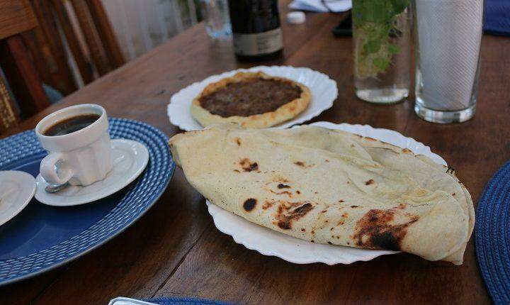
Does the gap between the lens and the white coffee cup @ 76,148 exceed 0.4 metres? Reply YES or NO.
YES
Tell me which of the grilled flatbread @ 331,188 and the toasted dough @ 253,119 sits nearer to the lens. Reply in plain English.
Between the grilled flatbread @ 331,188 and the toasted dough @ 253,119, the one more in the foreground is the grilled flatbread.
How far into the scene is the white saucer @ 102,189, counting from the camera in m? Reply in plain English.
Measured from the camera, the white saucer @ 102,189 is 0.630 metres away.
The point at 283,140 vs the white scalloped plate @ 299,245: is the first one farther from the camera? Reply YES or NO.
YES
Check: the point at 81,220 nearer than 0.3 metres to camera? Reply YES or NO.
NO
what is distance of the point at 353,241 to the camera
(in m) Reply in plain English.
The point at 353,241 appears at a camera distance of 0.503 metres.
